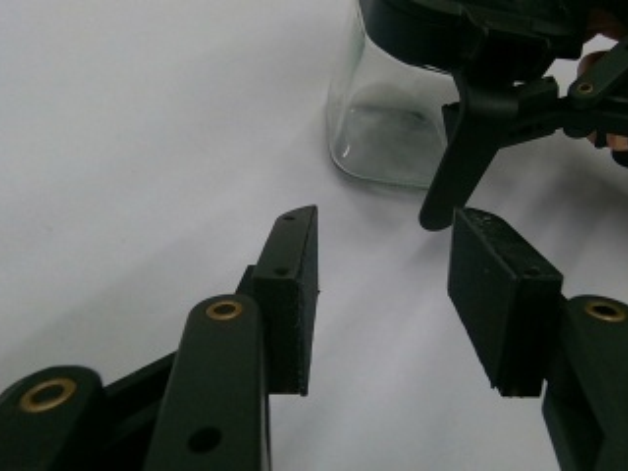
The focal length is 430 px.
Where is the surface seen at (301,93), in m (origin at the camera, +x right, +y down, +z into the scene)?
(-0.006, -0.077, 0.229)

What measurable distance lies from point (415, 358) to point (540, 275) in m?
0.10

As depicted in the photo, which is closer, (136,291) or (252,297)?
(252,297)

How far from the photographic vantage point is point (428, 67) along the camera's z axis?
14.8cm

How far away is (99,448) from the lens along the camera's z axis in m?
0.06

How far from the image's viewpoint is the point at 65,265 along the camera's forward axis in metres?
0.15

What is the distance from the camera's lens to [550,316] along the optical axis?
0.236ft

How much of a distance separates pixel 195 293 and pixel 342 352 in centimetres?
5.7

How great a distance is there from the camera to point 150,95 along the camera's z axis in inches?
8.02

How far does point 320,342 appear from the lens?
0.512 feet

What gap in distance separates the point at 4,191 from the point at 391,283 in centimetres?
15.1

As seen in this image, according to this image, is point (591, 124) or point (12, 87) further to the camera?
point (12, 87)

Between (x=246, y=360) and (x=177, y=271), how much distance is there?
0.10 meters

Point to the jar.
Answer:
(383, 128)

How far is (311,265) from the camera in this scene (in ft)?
0.31

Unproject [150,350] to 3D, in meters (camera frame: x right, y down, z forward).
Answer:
(-0.053, 0.037, 0.142)

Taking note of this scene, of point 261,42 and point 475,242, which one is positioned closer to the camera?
point 475,242

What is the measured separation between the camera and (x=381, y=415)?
146 mm
